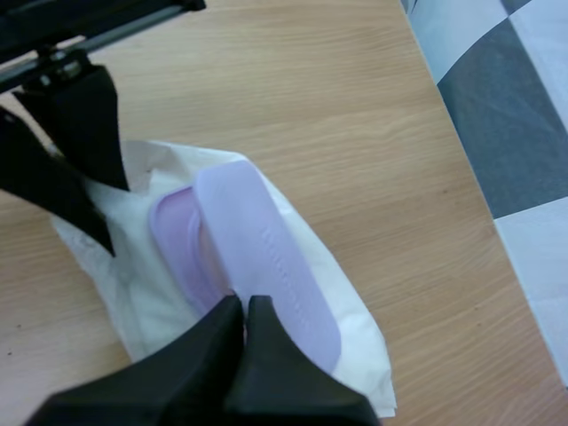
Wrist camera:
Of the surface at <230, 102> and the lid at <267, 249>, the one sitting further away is the surface at <230, 102>.
